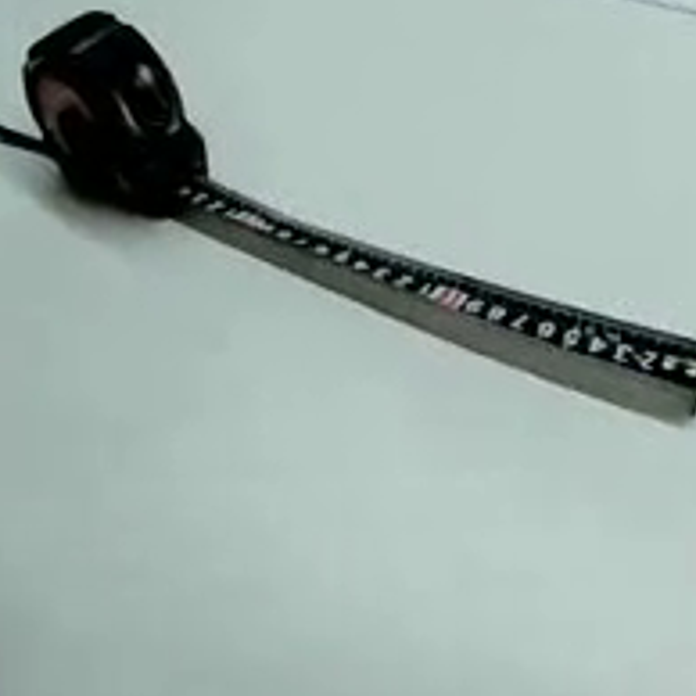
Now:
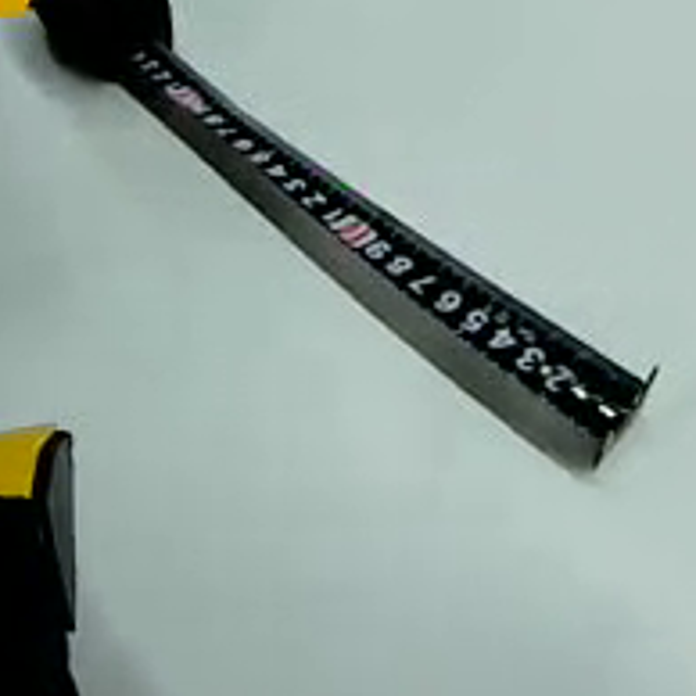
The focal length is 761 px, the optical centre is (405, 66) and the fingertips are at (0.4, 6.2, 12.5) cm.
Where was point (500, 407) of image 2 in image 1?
[607, 394]
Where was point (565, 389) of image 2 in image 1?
[656, 366]
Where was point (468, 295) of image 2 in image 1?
[559, 321]
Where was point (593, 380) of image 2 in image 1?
[674, 354]
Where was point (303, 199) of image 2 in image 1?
[394, 283]
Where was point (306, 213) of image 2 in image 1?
[404, 294]
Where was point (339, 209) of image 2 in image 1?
[428, 284]
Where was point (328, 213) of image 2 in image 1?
[421, 289]
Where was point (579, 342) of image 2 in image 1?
[655, 331]
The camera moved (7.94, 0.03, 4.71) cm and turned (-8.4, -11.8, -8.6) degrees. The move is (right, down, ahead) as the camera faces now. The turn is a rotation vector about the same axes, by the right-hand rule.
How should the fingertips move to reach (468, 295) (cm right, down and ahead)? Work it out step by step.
Match in image 1: (559, 321)
Lens distortion: noticeable, but triangulation still works here
Without the rotation = (559, 321) rotated by (8.4, 11.8, 8.6) degrees = (688, 245)
Shift in x = 688 - 468 = 220 px
Pixels from centre = 688 - 405 = 283 px
Depth = (focal length * move right - pixels from centre * move ahead) / shift = (761 * 7.94 - 283 * 4.71) / 220 = (6042.34 - 1332.93) / 220 = 4709.41 / 220 = 21.4 cm
Right of the camera ~ 1.8 cm
Down from the camera ~ 6.7 cm
From the fingertips = (right, down, depth) - fingertips = (1.8, 6.7, 21.4) - (0.4, 6.2, 12.5) = (1.4, 0.5, 8.9) cm
Between the fingers? no
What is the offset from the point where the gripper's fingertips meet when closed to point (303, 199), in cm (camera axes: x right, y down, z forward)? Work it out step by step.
Match in image 1: (394, 283)
Lens distortion: small
Without the rotation = (394, 283) rotated by (8.4, 11.8, 8.6) degrees = (526, 176)
Shift in x = 526 - 303 = 223 px
Pixels from centre = 526 - 405 = 121 px
Depth = (focal length * move right - pixels from centre * move ahead) / shift = (761 * 7.94 - 121 * 4.71) / 223 = (6042.34 - 569.91) / 223 = 5472.43 / 223 = 24.5 cm
Right of the camera = (x - centre x) * depth / focal length = (303 - 405) * 24.5 / 761 = -3.3 cm
Down from the camera = (y - centre y) * depth / focal length = (199 - 66) * 24.5 / 761 = 4.3 cm
From the fingertips = (right, down, depth) - fingertips = (-3.3, 4.3, 24.5) - (0.4, 6.2, 12.5) = (-3.7, -1.9, 12.0) cm
Between the fingers? no
